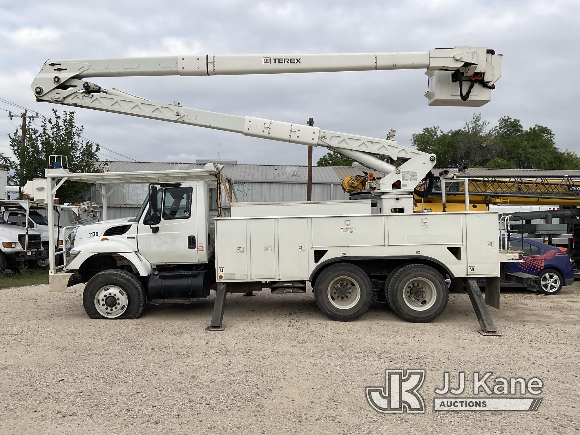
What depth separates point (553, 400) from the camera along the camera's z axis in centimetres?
438

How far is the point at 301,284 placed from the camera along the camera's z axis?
7.91 m

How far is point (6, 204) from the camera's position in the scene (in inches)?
564

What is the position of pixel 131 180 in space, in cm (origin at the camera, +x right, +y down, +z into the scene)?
(-309, -71, 846)

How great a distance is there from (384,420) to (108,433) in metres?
2.47

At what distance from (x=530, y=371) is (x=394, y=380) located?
1.69m

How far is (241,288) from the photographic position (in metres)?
8.03

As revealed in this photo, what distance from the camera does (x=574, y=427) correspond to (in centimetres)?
382

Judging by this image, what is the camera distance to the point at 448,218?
7.55 metres

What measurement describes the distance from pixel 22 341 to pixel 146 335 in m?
1.85

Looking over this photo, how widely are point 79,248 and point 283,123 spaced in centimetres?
442

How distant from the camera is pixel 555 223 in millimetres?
13148

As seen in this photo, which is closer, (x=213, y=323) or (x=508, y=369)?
(x=508, y=369)

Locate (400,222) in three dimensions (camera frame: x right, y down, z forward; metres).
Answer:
(1.93, 0.09, 7.57)

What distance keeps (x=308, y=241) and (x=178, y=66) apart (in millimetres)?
4024

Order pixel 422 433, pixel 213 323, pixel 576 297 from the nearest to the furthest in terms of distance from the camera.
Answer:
pixel 422 433
pixel 213 323
pixel 576 297

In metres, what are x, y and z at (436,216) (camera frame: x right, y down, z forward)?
(2.54, -0.02, 7.55)

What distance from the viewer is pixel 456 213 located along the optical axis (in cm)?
750

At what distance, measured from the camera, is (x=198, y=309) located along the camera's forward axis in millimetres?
8969

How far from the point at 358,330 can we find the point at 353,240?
153 cm

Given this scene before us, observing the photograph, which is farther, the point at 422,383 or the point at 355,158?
the point at 355,158

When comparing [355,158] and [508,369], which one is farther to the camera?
[355,158]

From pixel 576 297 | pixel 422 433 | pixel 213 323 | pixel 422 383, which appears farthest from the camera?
pixel 576 297
